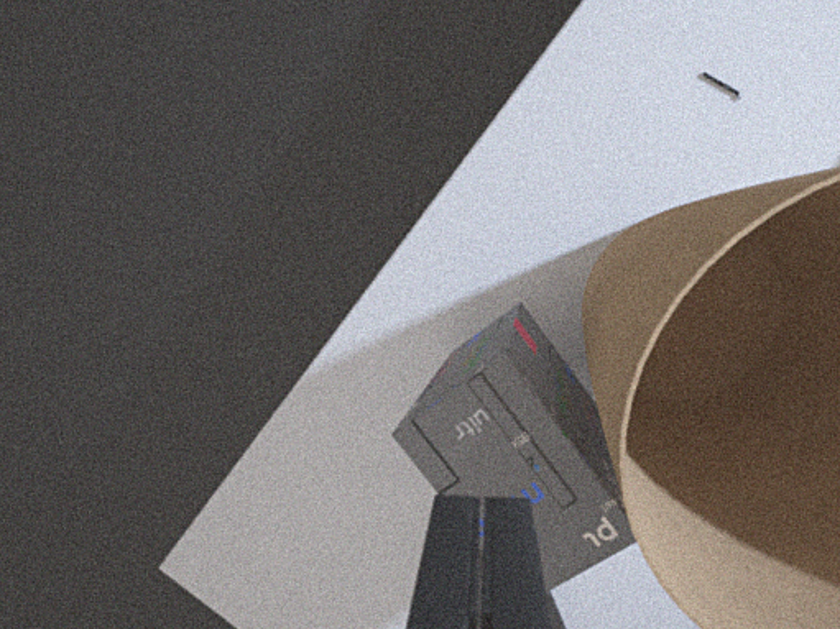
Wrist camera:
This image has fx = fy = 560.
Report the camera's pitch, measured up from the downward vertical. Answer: 15°.
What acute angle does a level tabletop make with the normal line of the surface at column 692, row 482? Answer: 1°.
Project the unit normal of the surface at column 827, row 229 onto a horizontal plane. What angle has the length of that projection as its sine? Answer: 88°.
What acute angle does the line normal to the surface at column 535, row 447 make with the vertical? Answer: 0°.
